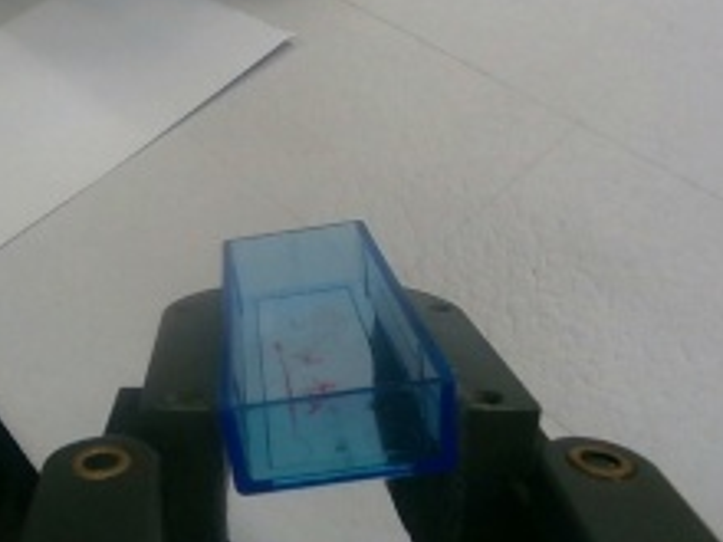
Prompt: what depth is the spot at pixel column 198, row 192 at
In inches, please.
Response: 9.3 in.

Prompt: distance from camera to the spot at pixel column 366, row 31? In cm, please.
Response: 28.4 cm.

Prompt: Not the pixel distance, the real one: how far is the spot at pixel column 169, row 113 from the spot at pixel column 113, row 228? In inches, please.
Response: 2.2 in.

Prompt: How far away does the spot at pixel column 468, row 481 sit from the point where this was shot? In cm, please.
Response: 7.7 cm.

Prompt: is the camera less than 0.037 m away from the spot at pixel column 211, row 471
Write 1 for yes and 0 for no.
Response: 0

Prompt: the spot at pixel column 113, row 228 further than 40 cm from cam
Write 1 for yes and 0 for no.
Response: 0

